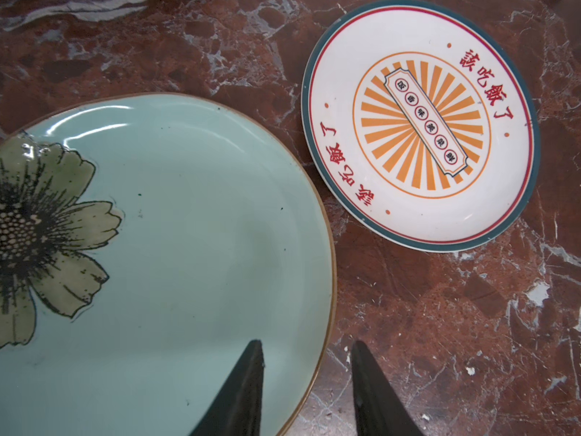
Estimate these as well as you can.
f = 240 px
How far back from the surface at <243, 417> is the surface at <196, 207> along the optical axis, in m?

0.08 m

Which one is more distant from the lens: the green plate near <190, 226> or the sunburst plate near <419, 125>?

the sunburst plate

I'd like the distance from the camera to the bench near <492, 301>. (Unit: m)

0.16 m

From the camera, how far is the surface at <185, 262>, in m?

0.15 m

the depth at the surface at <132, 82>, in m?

0.17 m

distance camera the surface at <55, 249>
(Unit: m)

0.14 m

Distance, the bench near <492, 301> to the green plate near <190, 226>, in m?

0.21 m

